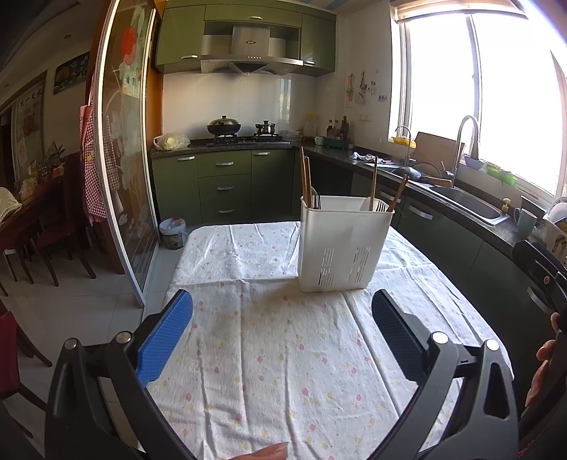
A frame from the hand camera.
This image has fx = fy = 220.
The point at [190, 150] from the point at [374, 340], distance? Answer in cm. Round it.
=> 184 centimetres.
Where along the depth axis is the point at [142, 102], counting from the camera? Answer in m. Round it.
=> 1.22 metres.
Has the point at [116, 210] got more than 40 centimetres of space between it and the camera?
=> Yes.
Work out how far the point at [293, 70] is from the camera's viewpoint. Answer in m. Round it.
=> 1.83 metres.
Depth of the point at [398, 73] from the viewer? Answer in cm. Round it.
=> 124 centimetres.
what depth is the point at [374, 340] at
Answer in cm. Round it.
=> 28 centimetres.
